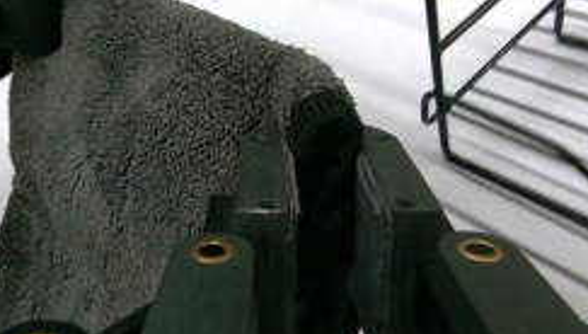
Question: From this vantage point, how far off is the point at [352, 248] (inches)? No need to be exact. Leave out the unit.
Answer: 4

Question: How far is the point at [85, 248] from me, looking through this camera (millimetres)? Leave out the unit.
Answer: 166

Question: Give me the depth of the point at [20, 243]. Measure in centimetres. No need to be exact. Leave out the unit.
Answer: 18

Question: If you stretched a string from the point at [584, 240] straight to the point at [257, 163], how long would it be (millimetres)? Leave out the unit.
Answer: 180

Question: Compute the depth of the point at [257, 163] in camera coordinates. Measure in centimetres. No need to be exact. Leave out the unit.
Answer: 9

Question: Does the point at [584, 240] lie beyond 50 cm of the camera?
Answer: no

